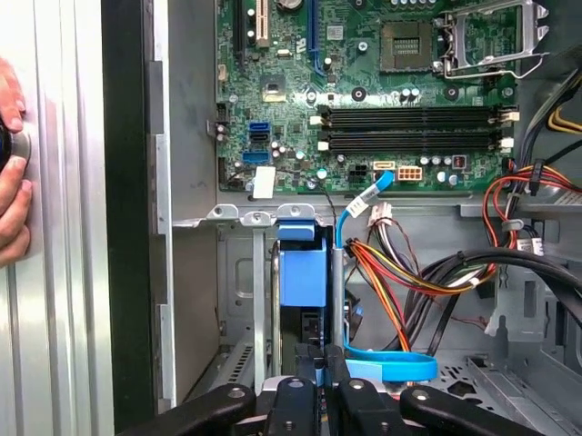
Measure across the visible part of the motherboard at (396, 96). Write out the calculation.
Physical size ≈ 24.7 cm
Edges: (217, 95), (515, 97)
Apparent size = √((515 - 217)² + (97 - 95)²) = 298 px
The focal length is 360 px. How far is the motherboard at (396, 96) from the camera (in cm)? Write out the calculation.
Distance from the camera = focal length × physical size / apparent size = 360 × 24.7 / 298 = 29.8 cm
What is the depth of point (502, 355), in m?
0.311
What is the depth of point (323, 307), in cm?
17.3
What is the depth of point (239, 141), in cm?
31.0
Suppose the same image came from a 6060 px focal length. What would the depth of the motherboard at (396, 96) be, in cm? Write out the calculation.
Distance from the camera = focal length × physical size / apparent size = 6060 × 24.7 / 298 = 502.3 cm
